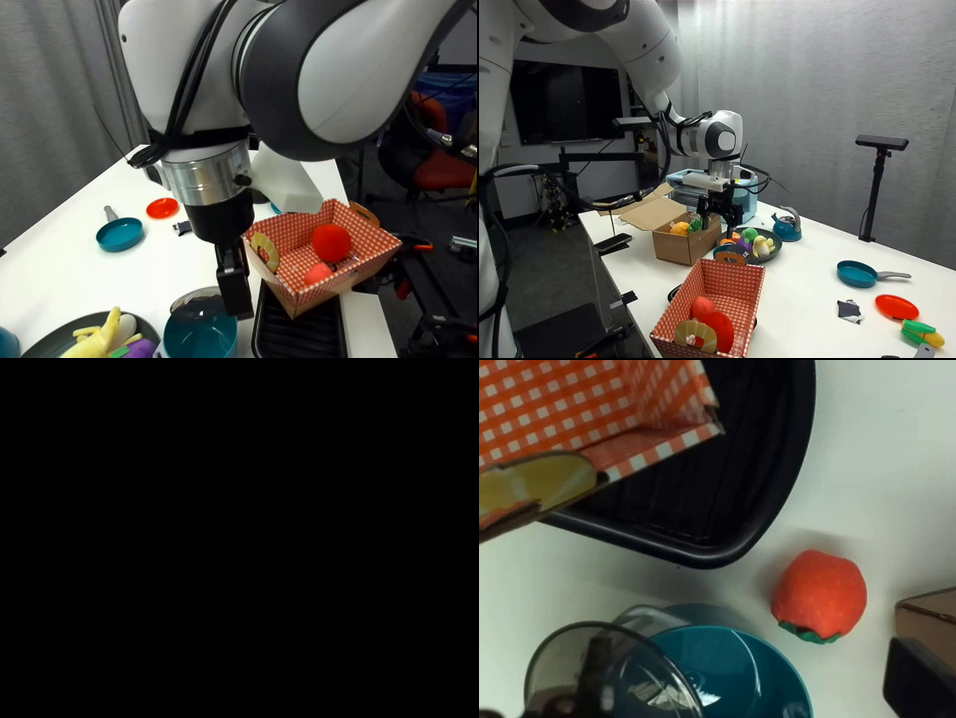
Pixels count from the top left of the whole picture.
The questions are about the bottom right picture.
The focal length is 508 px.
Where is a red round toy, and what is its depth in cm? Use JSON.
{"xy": [821, 591], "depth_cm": 28.5}
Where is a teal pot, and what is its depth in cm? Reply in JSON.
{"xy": [767, 692], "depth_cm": 31.6}
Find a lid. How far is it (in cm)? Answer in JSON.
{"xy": [641, 692], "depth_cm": 24.2}
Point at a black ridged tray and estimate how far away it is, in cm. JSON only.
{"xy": [681, 508], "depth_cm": 32.0}
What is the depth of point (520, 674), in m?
0.338
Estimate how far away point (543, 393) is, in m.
0.271
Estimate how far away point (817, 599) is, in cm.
28.5
